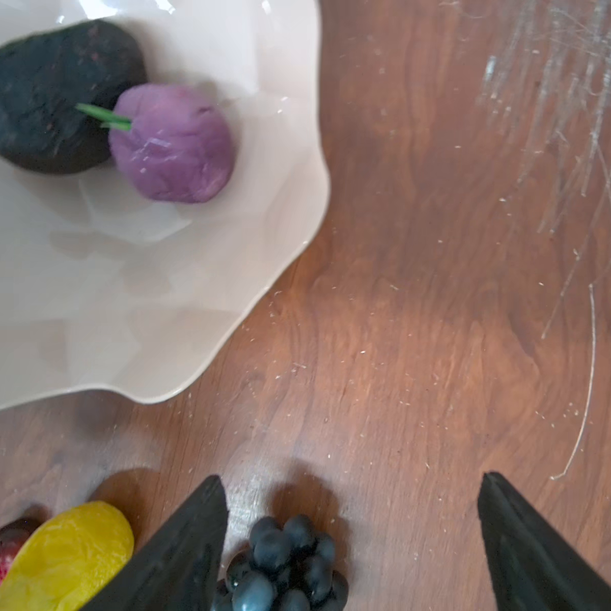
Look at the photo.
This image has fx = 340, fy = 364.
1. Trimming the image upward from its lower edge, which of the purple fruit at <173, 154> or the lemon at <75, 552> is the last to be trimmed off?
The purple fruit
2. Suppose the robot picks up the lemon at <75, 552>, then the purple fruit at <173, 154>. Which way does its hand move between the picks, left or right?
Right
3. If the lemon at <75, 552> drifted to the right in the image and the purple fruit at <173, 154> didn't move, would the two get closer horizontally?
Yes
